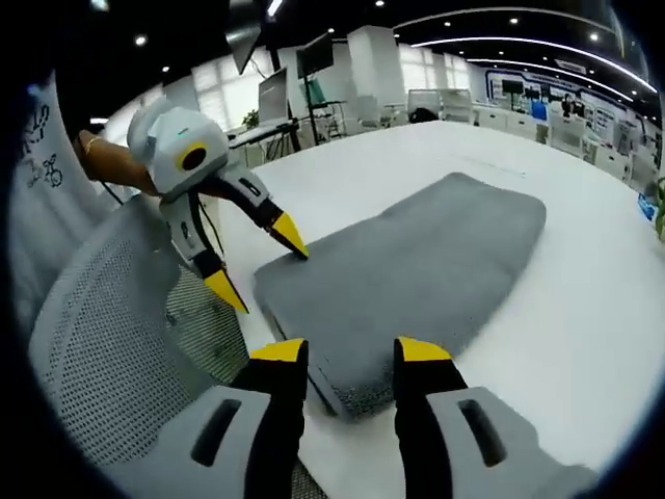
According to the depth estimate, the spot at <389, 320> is 16.2 cm from the camera.
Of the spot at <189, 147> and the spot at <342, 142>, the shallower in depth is the spot at <189, 147>.
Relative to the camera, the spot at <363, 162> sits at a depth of 53.2 cm.
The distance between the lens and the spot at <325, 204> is 37.5 cm.
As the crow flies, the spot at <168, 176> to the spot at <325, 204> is 27.0 cm.
